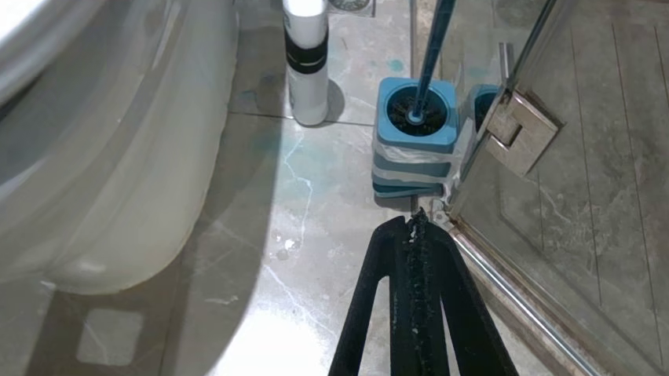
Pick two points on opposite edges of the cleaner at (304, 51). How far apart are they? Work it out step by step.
Actual size: about 5.6 cm
Edges: (285, 52), (327, 50)
Size in pixels = sqrt((327 - 285)^2 + (52 - 50)^2) = 42 px
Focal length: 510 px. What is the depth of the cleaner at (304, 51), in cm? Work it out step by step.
Depth = focal length * actual size / size in pixels = 510 * 5.6 / 42 = 68.0 cm
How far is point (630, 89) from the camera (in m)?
0.390
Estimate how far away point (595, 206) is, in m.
0.496
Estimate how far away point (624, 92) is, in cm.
39.4
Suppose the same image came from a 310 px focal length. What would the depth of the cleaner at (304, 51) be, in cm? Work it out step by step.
Depth = focal length * actual size / size in pixels = 310 * 5.6 / 42 = 41.3 cm
